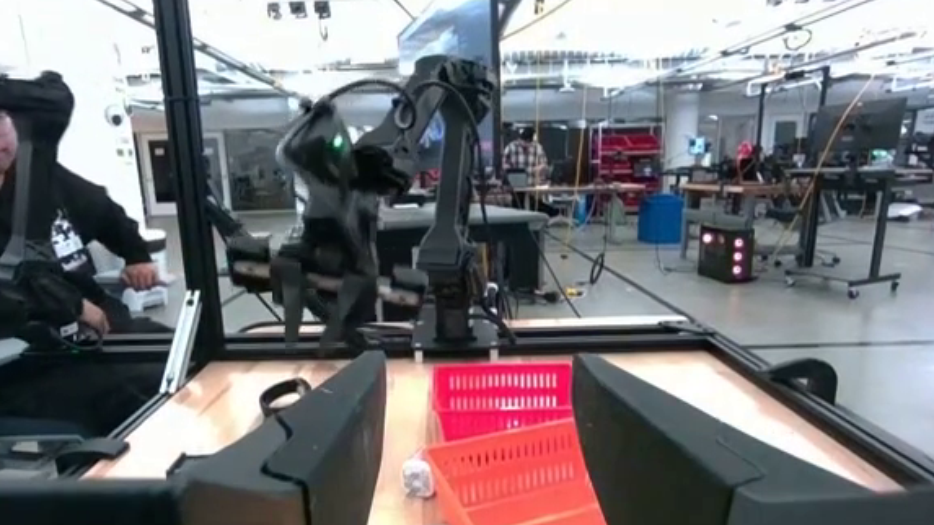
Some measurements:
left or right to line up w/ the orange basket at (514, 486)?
right
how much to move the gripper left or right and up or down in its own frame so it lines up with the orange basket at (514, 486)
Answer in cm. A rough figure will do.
6 to the right and 26 down
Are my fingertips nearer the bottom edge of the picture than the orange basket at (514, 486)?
no
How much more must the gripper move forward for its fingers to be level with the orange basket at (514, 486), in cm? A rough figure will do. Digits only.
26
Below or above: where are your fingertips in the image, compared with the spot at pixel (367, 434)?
above
